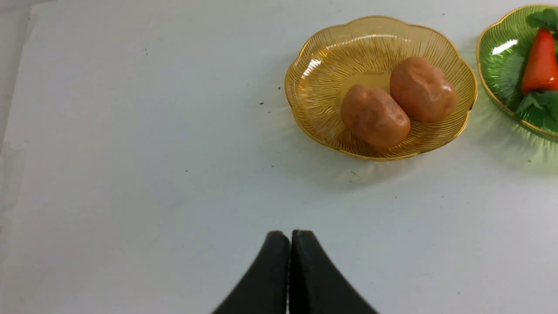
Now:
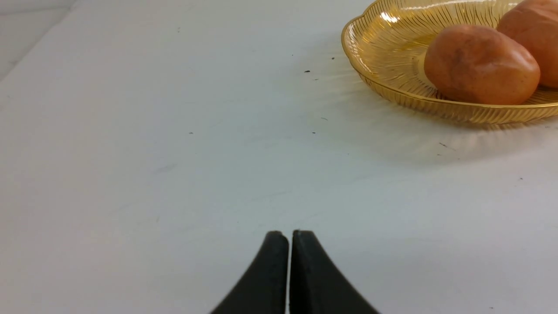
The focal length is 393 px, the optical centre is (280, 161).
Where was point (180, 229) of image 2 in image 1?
[198, 251]
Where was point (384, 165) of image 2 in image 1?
[317, 192]
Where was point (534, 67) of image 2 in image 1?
[405, 122]
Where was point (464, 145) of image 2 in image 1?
[365, 172]
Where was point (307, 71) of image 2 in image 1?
[261, 103]
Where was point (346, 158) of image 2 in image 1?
[294, 188]
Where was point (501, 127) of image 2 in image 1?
[388, 159]
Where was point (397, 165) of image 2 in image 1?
[325, 191]
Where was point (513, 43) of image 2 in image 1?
[394, 106]
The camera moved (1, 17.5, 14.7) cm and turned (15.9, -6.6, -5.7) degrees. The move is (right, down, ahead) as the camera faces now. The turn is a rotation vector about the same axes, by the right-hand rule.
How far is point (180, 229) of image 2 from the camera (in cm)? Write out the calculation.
In image 1: (198, 251)
Lens distortion: small
With the camera's turn undone = (198, 251) rotated by (-15.9, 6.6, 5.7) degrees = (223, 366)
Parallax in y = 366 - 229 = 137 px
Pixels from centre = 366 - 161 = 205 px
Depth = (focal length * move down - pixels from centre * move ahead) / parallax = (393 * 17.5 - 205 * 14.7) / 137 = (6877.5 - 3013.5) / 137 = 3864 / 137 = 28.2 cm
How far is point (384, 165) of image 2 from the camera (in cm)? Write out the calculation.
In image 1: (317, 192)
Lens distortion: small
With the camera's turn undone = (317, 192) rotated by (-15.9, 6.6, 5.7) degrees = (358, 315)
Parallax in y = 315 - 165 = 150 px
Pixels from centre = 315 - 161 = 154 px
Depth = (focal length * move down - pixels from centre * move ahead) / parallax = (393 * 17.5 - 154 * 14.7) / 150 = (6877.5 - 2263.8) / 150 = 4613.7 / 150 = 30.8 cm
